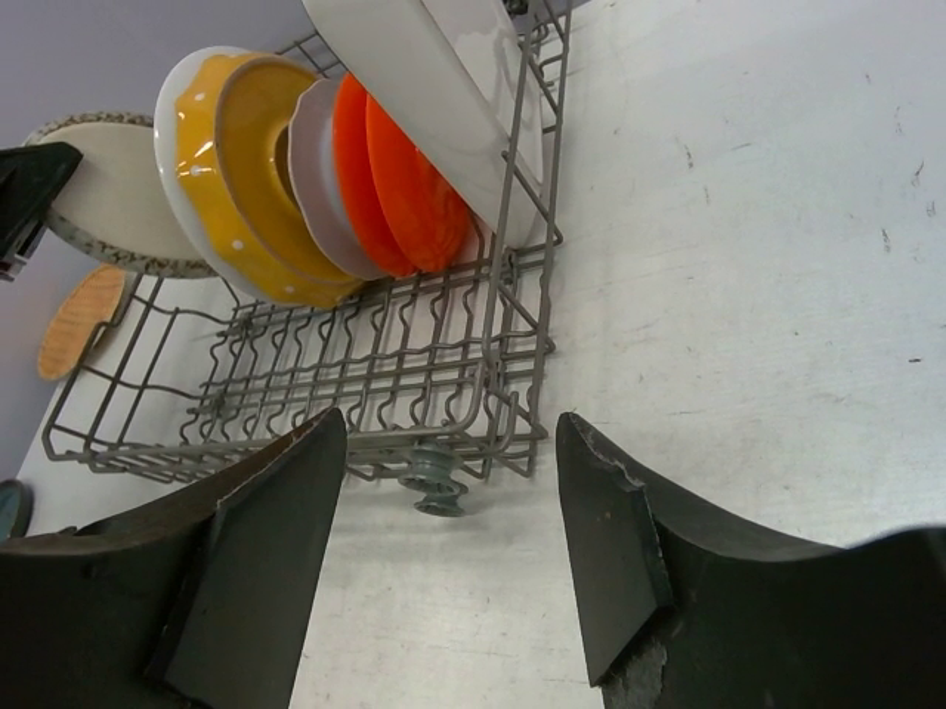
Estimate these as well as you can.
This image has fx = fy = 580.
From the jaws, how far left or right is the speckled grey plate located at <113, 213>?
For the speckled grey plate located at <113, 213>: 239 mm left.
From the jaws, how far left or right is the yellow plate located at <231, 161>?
For the yellow plate located at <231, 161>: 151 mm left.
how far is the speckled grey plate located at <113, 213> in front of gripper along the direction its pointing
Still 240 mm.
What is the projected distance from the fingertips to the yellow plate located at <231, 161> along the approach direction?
Still 251 mm.
